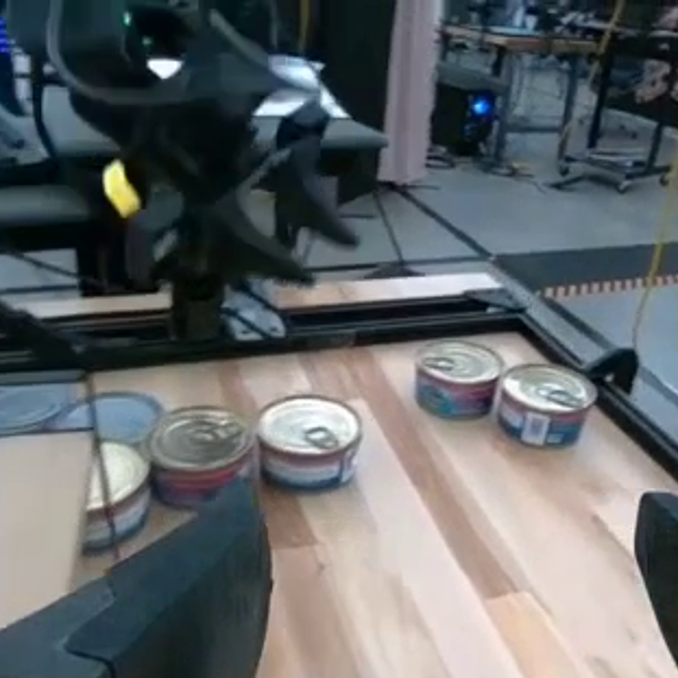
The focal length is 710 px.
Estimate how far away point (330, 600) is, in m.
0.47
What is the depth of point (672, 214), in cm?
433.5
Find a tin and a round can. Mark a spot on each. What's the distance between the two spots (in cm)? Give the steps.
Tin: pixel (461, 367), depth ≈ 68.3 cm
Round can: pixel (548, 395), depth ≈ 64.3 cm
Offset in the image plane ≈ 8.0 cm
Depth offset = 68.3 - 64.3 = 4.0 cm
Total distance = sqrt(offset in the image plane^2 + depth offset^2) = sqrt(8.0^2 + 4.0^2) = 8.9 cm
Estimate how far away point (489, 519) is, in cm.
55.7
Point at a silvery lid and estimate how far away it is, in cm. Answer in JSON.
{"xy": [5, 410], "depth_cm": 57.5}
